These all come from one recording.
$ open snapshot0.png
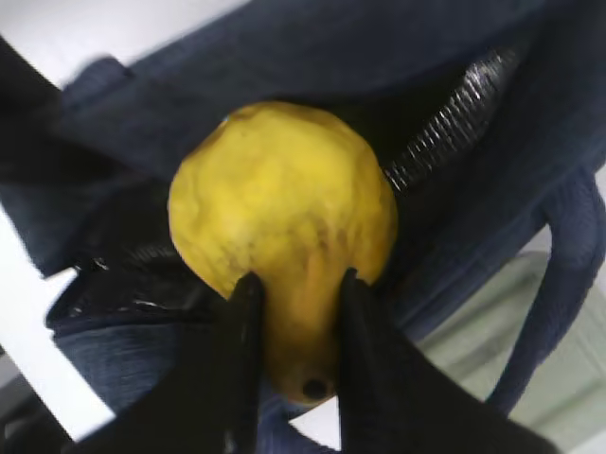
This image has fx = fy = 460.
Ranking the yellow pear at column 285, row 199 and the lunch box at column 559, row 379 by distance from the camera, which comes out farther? the lunch box
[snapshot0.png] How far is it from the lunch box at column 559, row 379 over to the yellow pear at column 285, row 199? 205 mm
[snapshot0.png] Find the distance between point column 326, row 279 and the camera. 105 mm
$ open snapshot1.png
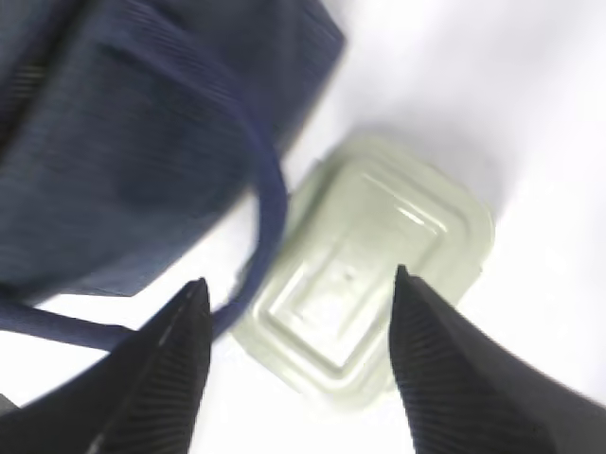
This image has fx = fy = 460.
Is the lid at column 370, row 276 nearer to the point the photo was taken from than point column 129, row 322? yes
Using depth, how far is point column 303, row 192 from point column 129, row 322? 185 mm
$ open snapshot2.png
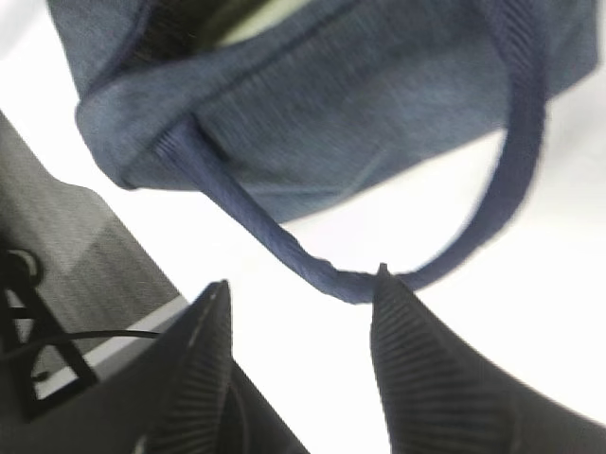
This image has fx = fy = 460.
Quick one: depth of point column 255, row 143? 169 mm
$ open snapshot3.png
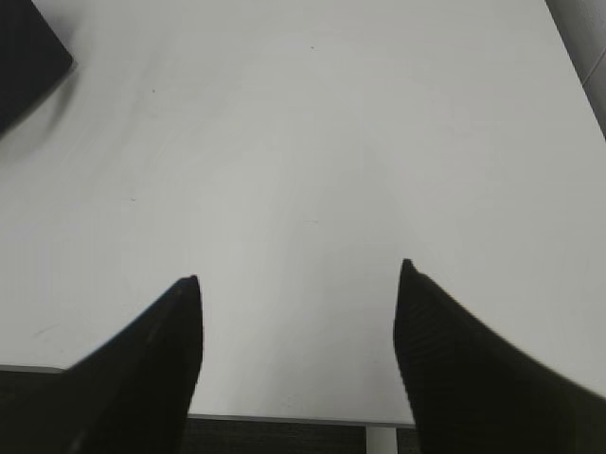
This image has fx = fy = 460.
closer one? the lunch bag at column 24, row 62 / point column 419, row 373 point column 419, row 373
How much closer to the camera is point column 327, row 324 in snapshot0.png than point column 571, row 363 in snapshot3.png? 229 mm
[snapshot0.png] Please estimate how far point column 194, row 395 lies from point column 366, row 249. 59 mm
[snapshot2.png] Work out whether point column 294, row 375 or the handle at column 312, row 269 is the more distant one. point column 294, row 375
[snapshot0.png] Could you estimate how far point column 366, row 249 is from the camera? 117 mm
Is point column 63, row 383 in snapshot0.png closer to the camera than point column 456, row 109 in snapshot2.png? no
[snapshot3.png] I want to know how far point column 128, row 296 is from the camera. 352 mm
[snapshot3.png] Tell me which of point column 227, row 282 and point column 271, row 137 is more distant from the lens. point column 271, row 137
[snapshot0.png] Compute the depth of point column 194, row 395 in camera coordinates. 70 mm
